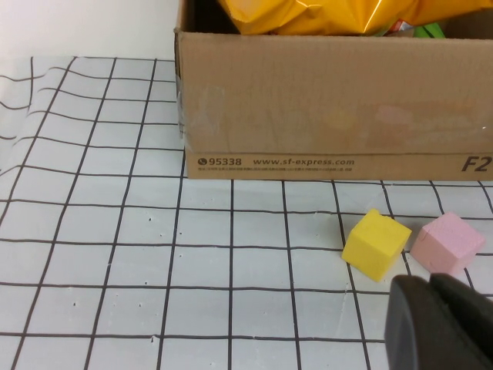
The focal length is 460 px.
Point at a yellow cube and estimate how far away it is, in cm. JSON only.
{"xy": [377, 240], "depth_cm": 36.6}
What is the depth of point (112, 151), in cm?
47.9
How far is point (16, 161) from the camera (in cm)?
45.6
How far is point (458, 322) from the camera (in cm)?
8.8
